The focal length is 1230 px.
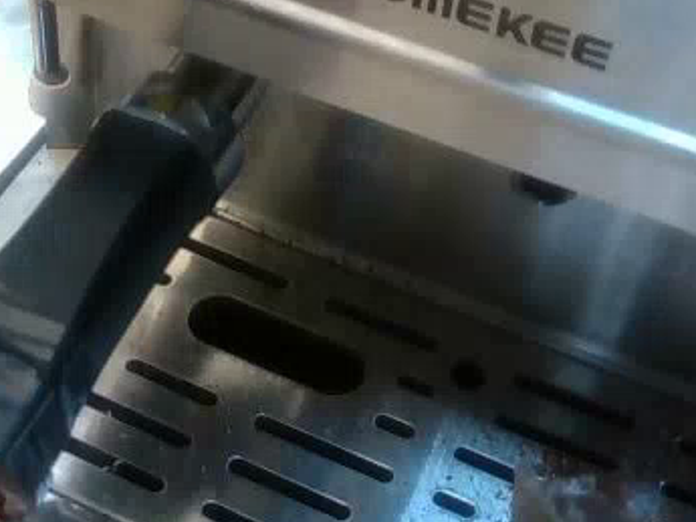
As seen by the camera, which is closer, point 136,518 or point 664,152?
point 664,152

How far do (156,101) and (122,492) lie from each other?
10.8 cm

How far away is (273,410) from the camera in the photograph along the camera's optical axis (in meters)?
0.352

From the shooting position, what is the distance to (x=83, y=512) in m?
0.329

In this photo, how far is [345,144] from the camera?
1.171 ft

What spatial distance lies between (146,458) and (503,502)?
0.326ft

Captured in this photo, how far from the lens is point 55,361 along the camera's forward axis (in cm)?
25.3

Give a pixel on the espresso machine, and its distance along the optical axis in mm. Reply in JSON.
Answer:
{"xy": [491, 19], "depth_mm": 226}

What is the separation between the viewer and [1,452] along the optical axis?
0.236 m

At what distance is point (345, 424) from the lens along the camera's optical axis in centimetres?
35.0

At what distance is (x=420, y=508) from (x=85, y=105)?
0.534ft

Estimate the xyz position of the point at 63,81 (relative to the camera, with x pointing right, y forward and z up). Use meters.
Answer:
(-0.087, 0.377, 0.055)

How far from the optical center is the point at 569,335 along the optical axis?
371 millimetres

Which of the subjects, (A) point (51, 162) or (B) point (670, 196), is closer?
(B) point (670, 196)

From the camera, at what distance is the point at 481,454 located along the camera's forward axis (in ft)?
1.138

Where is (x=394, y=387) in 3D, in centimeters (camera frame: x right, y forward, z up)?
(1.4, 35.9, -3.7)

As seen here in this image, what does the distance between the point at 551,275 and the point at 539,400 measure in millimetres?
36

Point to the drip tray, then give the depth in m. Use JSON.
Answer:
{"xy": [291, 420], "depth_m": 0.350}

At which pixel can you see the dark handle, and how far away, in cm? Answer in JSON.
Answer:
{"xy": [57, 311], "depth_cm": 26.0}
